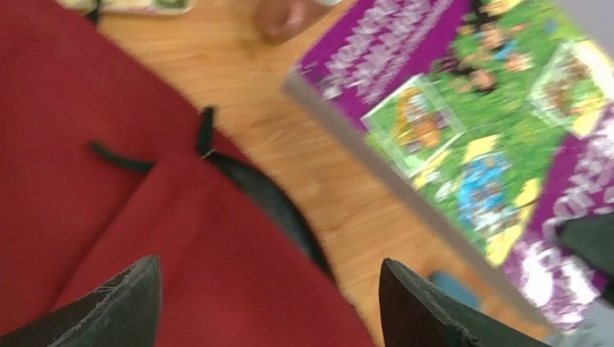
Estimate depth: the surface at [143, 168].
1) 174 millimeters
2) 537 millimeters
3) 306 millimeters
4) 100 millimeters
3)
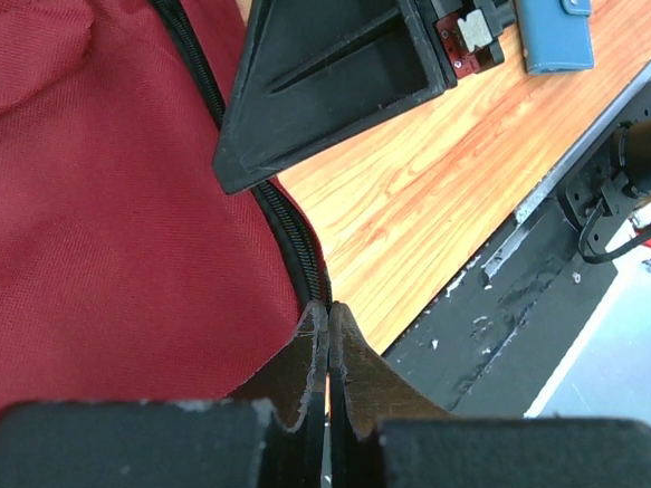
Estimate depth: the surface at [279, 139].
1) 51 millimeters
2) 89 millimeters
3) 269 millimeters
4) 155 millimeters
4)
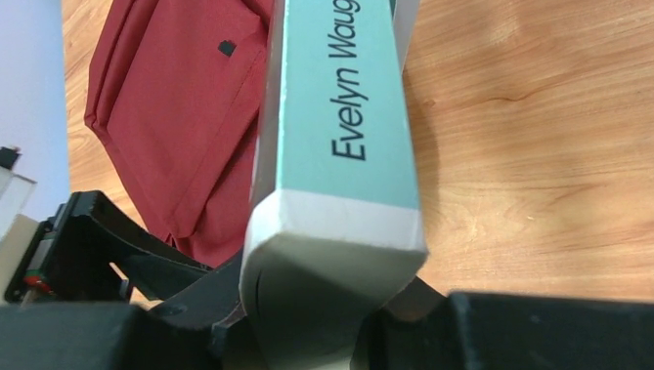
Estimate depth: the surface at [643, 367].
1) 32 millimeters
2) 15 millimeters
1)
